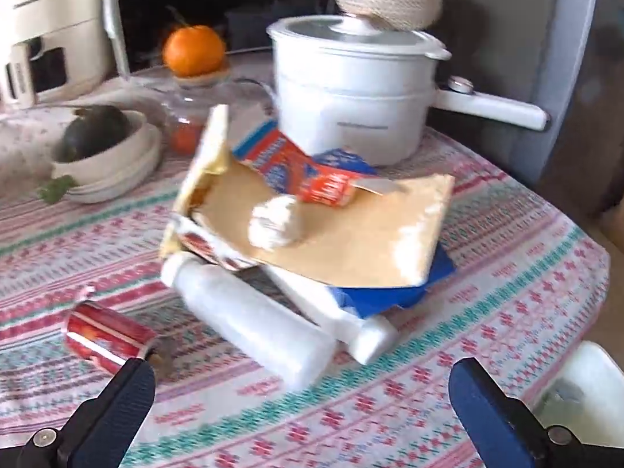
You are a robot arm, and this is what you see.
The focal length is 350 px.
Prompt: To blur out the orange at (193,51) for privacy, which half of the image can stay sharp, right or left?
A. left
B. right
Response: B. right

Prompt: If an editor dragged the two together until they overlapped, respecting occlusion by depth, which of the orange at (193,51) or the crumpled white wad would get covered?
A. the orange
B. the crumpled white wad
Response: A. the orange

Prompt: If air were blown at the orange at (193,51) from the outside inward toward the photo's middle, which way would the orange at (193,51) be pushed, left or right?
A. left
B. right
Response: B. right

